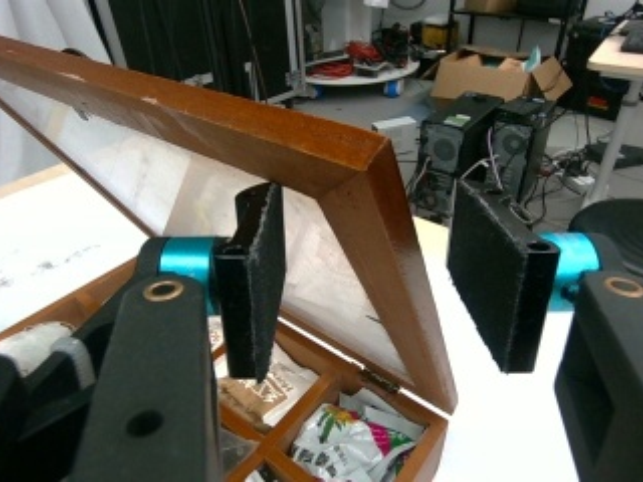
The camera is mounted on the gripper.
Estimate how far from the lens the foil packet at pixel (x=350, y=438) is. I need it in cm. ~21.5 centimeters
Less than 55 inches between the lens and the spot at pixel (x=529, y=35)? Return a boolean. False
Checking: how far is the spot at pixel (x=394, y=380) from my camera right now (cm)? ~23.0 centimeters
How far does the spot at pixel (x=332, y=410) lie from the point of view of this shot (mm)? ~229 millimeters
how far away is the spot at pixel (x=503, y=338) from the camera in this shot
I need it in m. ~0.086 meters
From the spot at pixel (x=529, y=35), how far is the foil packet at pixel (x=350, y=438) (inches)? ~124.3 inches
